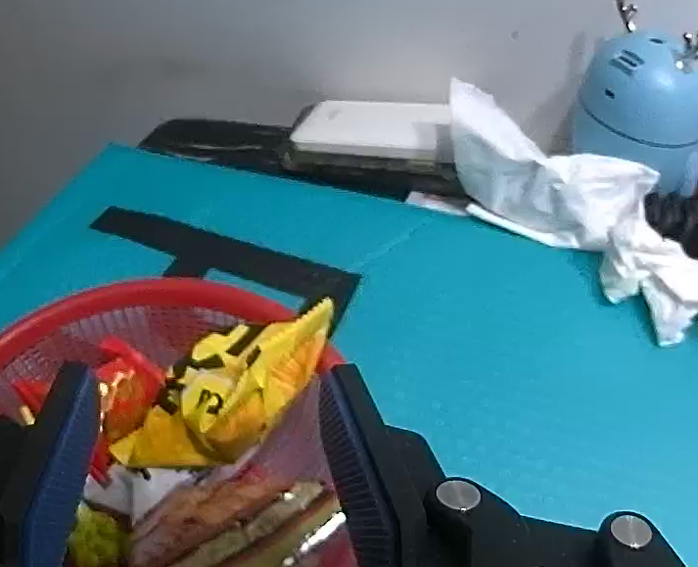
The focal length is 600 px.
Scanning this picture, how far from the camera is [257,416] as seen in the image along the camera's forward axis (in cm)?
19.0

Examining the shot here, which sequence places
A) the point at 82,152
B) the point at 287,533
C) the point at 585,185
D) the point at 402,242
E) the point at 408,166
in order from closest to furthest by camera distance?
the point at 287,533
the point at 585,185
the point at 402,242
the point at 408,166
the point at 82,152

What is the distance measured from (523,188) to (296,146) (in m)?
0.15

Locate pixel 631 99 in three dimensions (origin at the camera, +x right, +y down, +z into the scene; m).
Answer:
(0.157, -0.091, 0.289)

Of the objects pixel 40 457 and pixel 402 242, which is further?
pixel 402 242

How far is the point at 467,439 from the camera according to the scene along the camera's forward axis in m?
0.26

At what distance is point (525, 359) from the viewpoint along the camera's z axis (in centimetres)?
28.2

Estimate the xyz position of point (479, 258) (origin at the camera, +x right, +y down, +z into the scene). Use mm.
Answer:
(72, -13, 329)

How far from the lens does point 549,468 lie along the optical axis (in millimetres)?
243

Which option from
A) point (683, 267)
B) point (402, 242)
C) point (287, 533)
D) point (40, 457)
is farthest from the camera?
point (402, 242)

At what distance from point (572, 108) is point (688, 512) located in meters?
0.26

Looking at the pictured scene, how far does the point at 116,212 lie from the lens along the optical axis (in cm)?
36.8

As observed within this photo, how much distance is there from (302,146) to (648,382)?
0.839 feet

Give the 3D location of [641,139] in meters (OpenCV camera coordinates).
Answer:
(0.163, -0.071, 0.296)

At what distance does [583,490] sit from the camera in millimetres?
235

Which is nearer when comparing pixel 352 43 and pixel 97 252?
pixel 97 252

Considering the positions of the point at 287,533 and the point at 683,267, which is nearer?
the point at 287,533

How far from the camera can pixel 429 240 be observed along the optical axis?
1.114 feet

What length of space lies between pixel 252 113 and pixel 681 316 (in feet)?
1.14

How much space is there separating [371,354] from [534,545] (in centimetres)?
21.1

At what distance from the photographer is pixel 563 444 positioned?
251mm

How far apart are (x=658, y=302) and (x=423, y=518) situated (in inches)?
9.66

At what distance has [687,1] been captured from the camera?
298 millimetres
